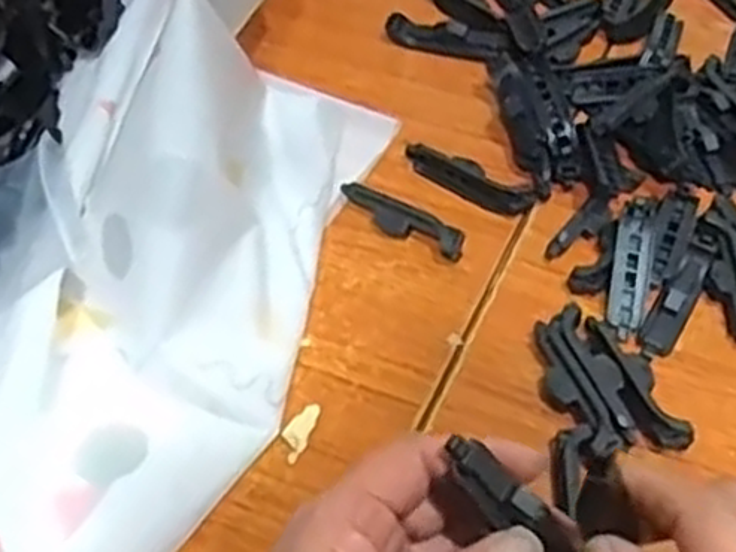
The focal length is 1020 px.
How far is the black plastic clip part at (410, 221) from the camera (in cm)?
53.7
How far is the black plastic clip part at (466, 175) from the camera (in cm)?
56.1
